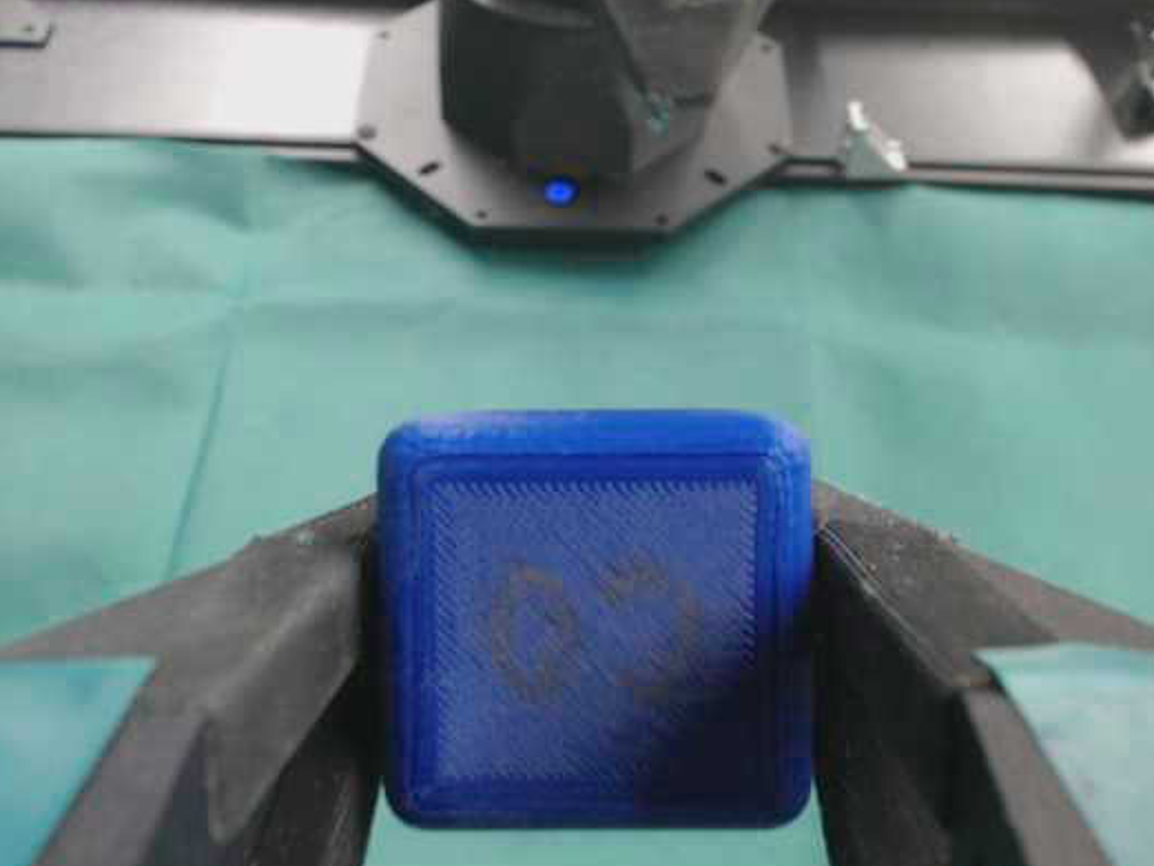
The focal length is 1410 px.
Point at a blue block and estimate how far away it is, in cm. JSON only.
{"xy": [537, 694], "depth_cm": 14.6}
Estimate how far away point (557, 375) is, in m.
0.568
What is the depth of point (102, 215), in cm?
61.5
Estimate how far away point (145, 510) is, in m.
0.520
